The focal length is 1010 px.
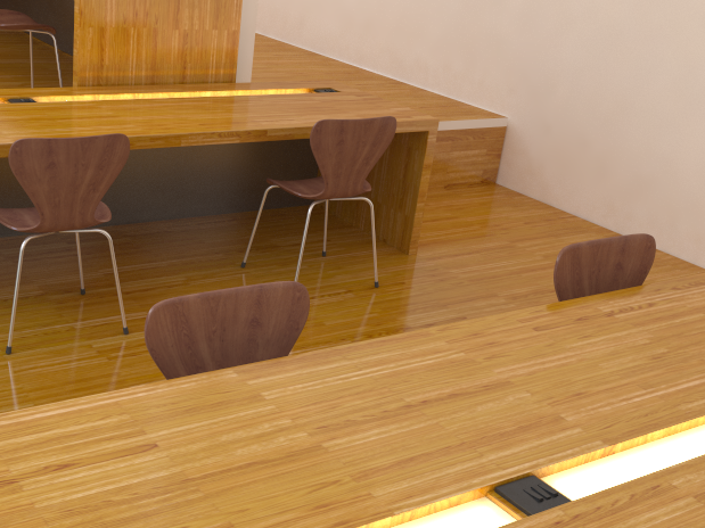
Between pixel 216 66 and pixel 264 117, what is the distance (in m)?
0.65

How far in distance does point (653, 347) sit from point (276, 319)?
84 centimetres

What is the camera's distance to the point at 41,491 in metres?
1.46

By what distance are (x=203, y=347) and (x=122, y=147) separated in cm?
128

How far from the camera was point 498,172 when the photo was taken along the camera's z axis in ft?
19.0

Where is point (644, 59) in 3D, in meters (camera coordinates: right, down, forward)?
(1.37, -0.96, 4.97)

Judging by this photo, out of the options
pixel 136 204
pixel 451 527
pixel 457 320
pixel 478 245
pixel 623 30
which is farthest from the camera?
pixel 623 30

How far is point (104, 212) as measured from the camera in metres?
3.30

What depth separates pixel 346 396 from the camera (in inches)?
73.8

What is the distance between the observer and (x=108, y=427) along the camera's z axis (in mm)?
1654

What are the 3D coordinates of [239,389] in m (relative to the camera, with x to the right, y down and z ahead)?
(-0.21, 0.23, 1.84)

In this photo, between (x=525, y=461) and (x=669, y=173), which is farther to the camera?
(x=669, y=173)

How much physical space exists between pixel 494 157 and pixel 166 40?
2.17 m

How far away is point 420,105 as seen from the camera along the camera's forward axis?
5.70 metres

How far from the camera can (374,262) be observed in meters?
4.02

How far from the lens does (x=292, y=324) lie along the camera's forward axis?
7.05ft

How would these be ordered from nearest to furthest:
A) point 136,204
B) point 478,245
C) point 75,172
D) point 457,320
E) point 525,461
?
point 525,461 < point 75,172 < point 457,320 < point 136,204 < point 478,245

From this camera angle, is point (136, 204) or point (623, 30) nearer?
point (136, 204)

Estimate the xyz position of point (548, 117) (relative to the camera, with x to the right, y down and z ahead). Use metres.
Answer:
(1.02, -0.77, 5.46)

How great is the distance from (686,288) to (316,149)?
57.4 inches

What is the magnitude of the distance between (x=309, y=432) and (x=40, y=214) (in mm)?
1650

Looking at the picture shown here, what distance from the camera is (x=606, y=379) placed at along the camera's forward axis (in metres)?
2.10

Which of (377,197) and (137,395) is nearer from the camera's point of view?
(137,395)
